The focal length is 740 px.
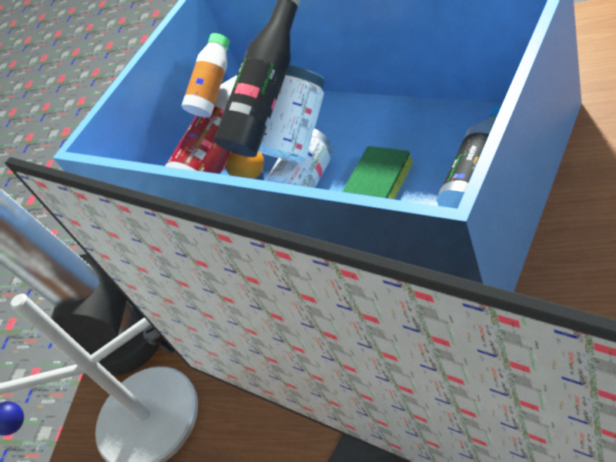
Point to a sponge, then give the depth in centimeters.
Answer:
(379, 172), 107.8 centimeters

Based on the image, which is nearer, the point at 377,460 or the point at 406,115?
the point at 377,460

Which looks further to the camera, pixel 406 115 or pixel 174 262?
pixel 406 115

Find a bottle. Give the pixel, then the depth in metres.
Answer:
(207, 77), 1.082 metres

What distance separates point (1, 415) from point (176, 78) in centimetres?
58.8

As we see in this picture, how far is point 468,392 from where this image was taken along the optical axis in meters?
0.518

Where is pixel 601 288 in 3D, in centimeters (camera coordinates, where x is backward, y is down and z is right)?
(-88.0, 6.8, 34.7)

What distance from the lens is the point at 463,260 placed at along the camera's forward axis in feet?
2.575

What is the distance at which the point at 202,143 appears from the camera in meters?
1.091

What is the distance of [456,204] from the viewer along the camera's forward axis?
97.8cm

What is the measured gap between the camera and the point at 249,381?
2.649 feet

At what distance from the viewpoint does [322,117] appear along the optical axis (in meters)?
1.239

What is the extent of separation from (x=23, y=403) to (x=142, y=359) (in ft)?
4.624

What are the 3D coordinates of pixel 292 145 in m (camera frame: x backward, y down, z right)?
(-1.020, -0.118, -0.022)

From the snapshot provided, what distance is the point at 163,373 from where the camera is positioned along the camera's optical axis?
3.272 feet

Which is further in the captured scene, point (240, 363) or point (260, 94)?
point (260, 94)

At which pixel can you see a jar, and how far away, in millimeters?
(294, 115), 1016 millimeters

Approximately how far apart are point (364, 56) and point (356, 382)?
68.0 centimetres

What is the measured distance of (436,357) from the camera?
19.60 inches

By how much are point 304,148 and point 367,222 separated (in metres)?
0.261
